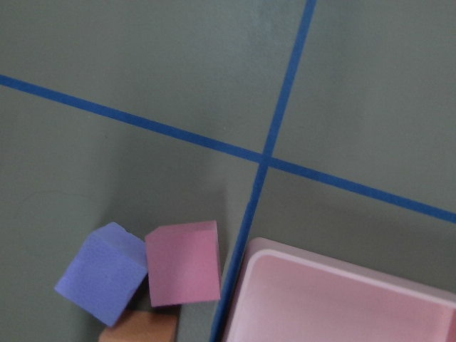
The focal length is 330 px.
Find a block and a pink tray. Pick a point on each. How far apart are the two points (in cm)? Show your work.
Block: at (102, 278), depth ≈ 28.2 cm
Pink tray: at (298, 295), depth ≈ 34.0 cm
Offset across the image ≈ 18.4 cm
Depth offset = 34.0 - 28.2 = 5.8 cm
Straight-line distance = √(offset across the image² + depth offset²) = √(18.4² + 5.8²) = 19.3 cm
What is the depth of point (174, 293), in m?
0.281
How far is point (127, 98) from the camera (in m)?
0.342
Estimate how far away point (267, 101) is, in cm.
34.3
